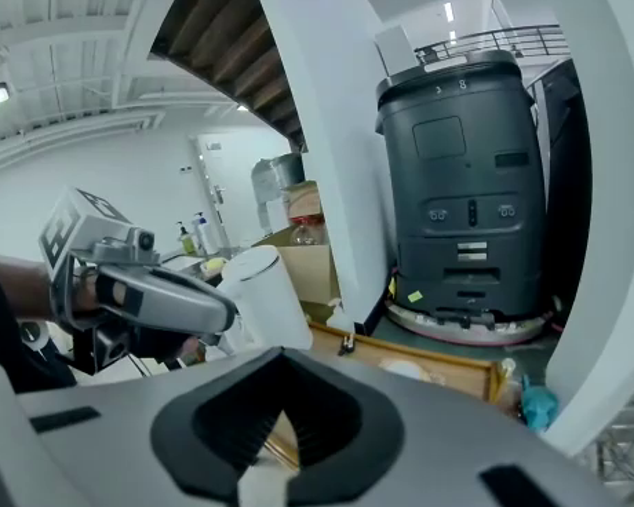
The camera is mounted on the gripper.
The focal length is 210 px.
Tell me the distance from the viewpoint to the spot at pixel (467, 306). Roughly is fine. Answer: 72 centimeters from the camera.
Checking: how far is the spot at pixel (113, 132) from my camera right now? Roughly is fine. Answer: Somewhere near 172 centimeters.
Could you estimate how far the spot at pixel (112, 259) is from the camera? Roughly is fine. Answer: Close to 13 centimeters.
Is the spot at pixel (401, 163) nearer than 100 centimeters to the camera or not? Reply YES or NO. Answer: YES
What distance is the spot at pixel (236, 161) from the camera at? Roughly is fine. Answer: The camera is 328 centimeters from the spot at pixel (236, 161).
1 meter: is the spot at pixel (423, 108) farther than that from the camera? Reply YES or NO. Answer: NO
